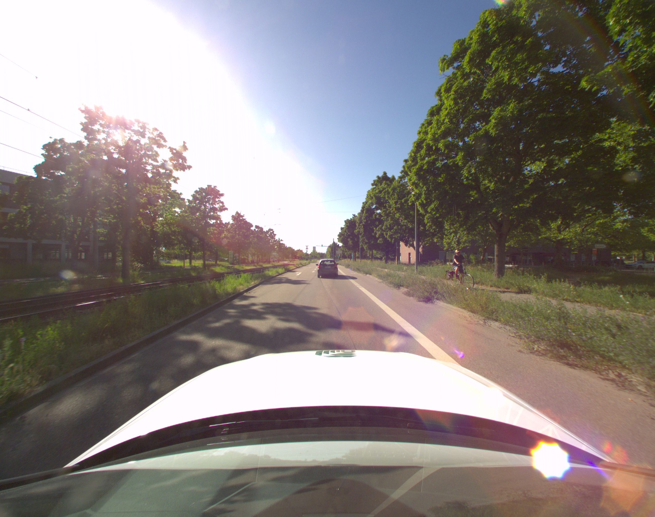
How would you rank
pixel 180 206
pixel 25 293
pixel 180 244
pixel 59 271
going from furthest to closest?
pixel 180 244 > pixel 59 271 > pixel 180 206 > pixel 25 293

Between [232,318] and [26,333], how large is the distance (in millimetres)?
3460

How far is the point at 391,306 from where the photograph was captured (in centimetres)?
767

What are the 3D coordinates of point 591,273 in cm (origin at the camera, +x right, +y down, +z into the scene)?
(2048, 127, 1939)

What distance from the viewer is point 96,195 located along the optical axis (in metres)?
15.2

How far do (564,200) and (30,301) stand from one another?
22.7 m

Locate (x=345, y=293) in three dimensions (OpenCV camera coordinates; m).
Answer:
(0.60, 1.56, 10.61)

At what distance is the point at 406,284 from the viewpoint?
11493 mm

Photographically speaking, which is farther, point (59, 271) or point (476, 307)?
point (59, 271)

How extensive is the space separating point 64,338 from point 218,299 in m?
4.59

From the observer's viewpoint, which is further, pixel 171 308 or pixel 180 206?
pixel 180 206

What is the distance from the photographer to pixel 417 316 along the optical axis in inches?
249

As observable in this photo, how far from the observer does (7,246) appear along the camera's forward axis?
33216 millimetres

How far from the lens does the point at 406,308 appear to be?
7.32 m

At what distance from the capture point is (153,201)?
19.0m

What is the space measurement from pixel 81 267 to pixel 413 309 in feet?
125

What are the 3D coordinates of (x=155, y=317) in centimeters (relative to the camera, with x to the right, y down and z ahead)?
(-410, 139, 569)

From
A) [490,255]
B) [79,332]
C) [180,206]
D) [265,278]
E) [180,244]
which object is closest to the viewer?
[79,332]

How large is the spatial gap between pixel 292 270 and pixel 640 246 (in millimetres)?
53212

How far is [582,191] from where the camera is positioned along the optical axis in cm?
795

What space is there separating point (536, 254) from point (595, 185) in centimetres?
7419

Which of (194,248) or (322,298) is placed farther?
(194,248)

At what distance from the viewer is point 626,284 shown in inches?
542
